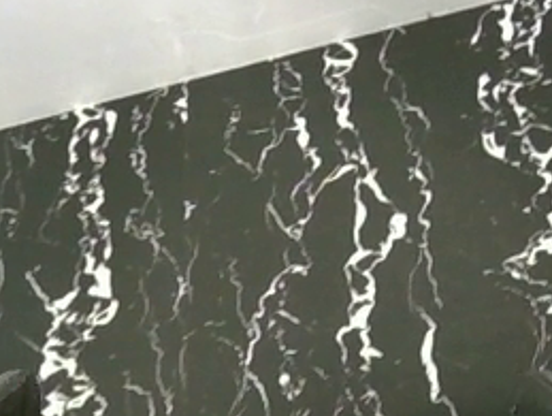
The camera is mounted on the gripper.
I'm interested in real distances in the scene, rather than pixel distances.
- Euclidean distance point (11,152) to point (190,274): 9 in.
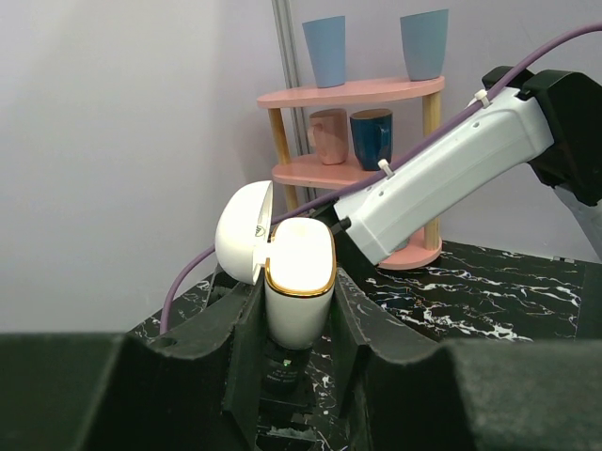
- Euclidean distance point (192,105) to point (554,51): 27 in.
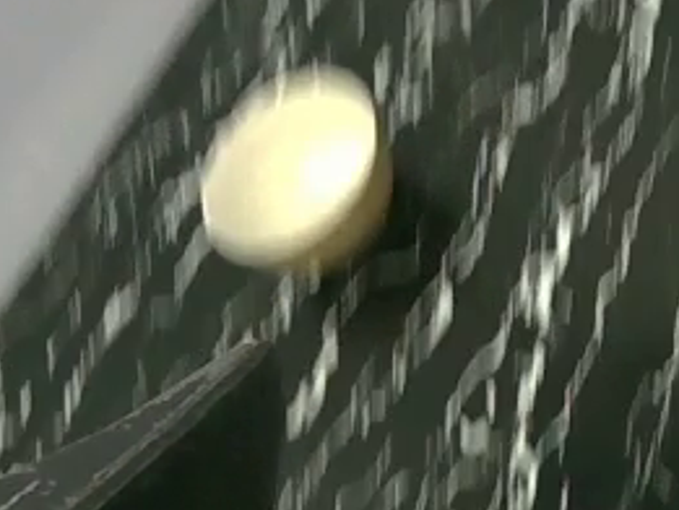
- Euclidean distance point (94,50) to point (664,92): 18 in.
